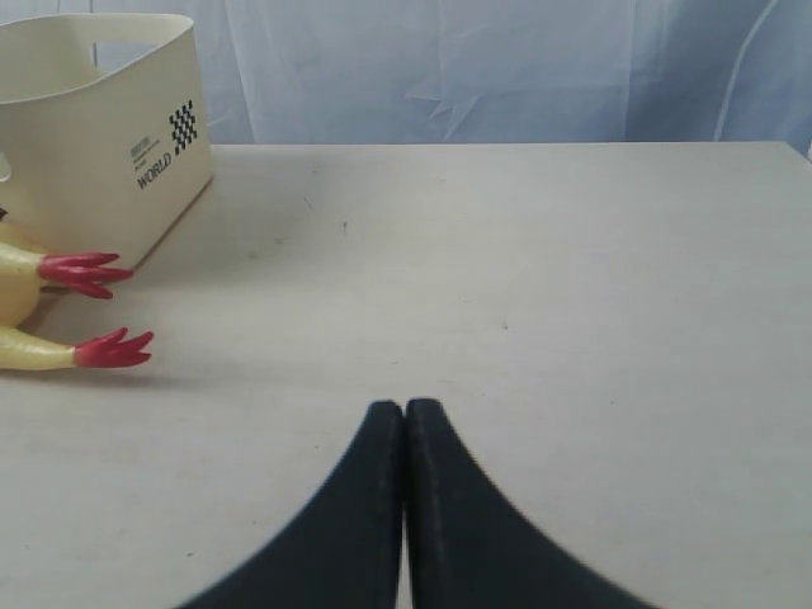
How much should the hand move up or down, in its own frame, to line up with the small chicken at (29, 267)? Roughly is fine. In the gripper's own frame, the vertical correction needed to align with the small chicken at (29, 267) is 4 cm down.
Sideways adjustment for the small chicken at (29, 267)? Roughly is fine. Centering the tool tip on the small chicken at (29, 267) calls for a sideways translation of 21 cm to the left.
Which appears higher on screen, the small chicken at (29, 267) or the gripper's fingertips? The small chicken at (29, 267) is higher in the photo.
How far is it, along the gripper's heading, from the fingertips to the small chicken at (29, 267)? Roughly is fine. The gripper's remaining advance to be level with the small chicken at (29, 267) is 23 cm.
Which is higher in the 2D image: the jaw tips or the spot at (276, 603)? In the 2D image, the jaw tips appear higher than the spot at (276, 603).
